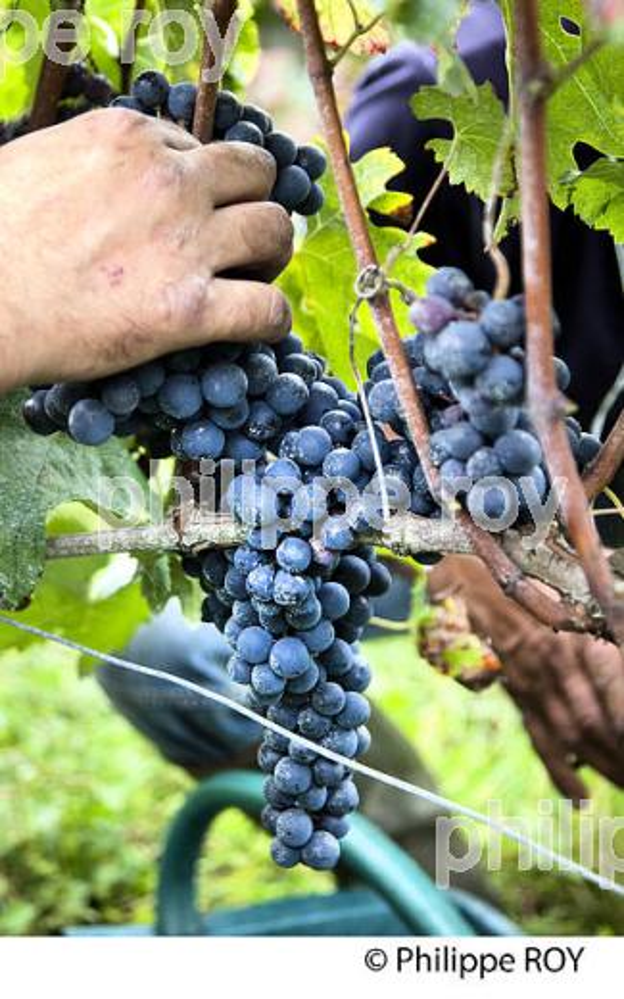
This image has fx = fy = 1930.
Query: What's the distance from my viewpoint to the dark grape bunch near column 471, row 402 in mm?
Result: 513 millimeters
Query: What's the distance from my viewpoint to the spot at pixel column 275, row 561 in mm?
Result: 580 millimeters
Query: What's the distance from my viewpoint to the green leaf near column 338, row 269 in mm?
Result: 740 millimeters
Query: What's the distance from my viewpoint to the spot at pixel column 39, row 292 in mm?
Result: 573 millimeters
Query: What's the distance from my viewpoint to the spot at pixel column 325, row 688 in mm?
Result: 601 millimeters
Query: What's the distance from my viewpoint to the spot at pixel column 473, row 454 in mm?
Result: 525 millimeters
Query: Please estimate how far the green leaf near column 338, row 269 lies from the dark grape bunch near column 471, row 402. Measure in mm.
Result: 238 millimeters
